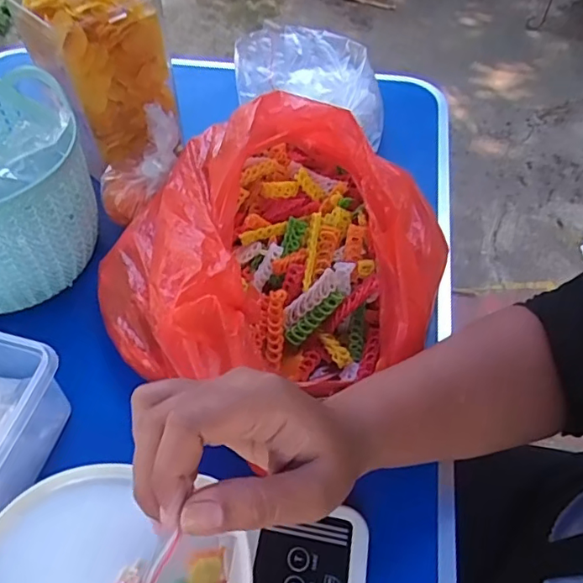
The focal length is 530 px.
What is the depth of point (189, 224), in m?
0.371
